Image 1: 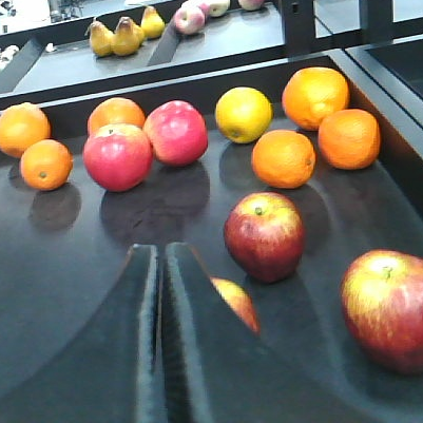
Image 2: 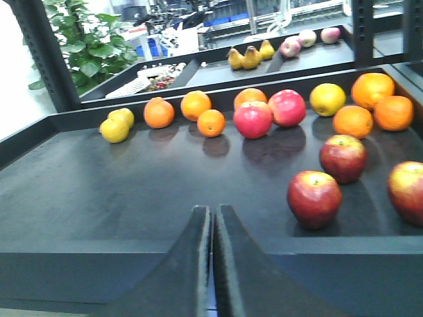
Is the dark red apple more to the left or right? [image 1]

right

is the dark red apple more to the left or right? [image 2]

right

